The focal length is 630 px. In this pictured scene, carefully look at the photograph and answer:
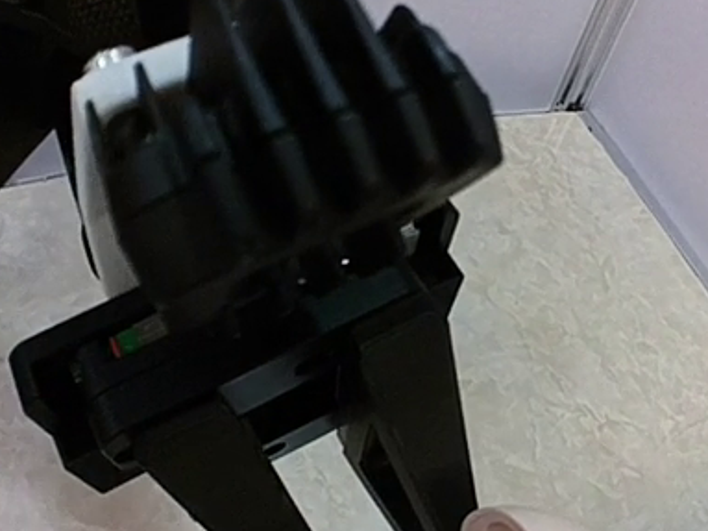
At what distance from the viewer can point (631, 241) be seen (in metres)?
0.629

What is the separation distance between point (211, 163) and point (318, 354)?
80 mm

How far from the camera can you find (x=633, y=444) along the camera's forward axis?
0.477 m

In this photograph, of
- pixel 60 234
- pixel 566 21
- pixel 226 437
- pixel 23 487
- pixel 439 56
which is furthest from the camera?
pixel 566 21

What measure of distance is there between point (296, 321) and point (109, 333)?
3.6cm

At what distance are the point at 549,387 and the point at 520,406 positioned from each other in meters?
0.035

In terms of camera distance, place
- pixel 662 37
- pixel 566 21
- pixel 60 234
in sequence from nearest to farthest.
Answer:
pixel 60 234, pixel 662 37, pixel 566 21

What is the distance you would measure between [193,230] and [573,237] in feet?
2.038

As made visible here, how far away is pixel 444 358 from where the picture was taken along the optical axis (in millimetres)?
118

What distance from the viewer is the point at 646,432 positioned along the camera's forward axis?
1.592 ft

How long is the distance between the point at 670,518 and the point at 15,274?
1.950 ft

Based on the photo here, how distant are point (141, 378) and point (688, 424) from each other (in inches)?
20.63

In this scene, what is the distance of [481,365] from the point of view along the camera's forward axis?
0.511 m

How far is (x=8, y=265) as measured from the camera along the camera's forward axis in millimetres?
515

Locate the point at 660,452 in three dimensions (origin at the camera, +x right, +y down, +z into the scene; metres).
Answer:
(0.258, 0.159, 0.473)

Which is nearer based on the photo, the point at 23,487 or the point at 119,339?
the point at 119,339

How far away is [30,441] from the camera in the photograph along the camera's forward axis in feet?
1.384

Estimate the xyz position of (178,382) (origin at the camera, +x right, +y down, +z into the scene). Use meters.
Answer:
(-0.031, 0.020, 0.108)

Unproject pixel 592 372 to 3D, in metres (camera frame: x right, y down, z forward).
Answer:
(0.207, 0.094, 0.518)

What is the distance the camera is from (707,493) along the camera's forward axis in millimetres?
451

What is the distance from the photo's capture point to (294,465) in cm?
44.0

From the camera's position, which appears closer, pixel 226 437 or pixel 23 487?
pixel 226 437

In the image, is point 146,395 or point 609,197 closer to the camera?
point 146,395
